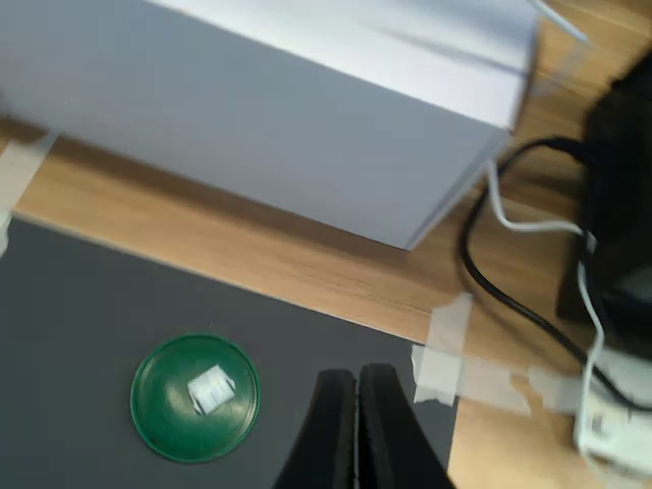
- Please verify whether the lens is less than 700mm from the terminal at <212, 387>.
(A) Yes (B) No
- A
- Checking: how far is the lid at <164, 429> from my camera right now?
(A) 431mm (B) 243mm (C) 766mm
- A
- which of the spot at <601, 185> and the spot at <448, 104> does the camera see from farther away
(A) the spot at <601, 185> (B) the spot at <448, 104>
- A
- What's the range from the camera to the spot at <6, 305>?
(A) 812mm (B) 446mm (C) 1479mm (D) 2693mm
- B
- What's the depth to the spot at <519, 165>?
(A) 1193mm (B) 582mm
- B
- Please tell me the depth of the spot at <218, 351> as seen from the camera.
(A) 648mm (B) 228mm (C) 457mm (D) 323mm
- C
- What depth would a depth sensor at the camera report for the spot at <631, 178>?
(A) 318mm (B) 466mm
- B
